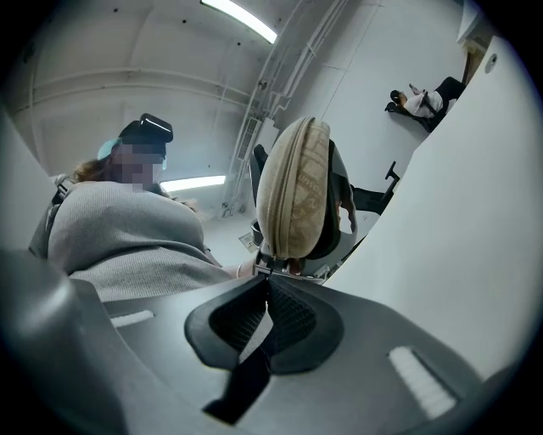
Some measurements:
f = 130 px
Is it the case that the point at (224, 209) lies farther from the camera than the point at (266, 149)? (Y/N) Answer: Y.
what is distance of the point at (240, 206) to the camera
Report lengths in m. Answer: Maybe 3.84 meters.
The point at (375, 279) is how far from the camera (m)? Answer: Estimated at 0.19 meters.
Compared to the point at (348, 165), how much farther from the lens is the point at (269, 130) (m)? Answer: I'd say 0.34 meters.
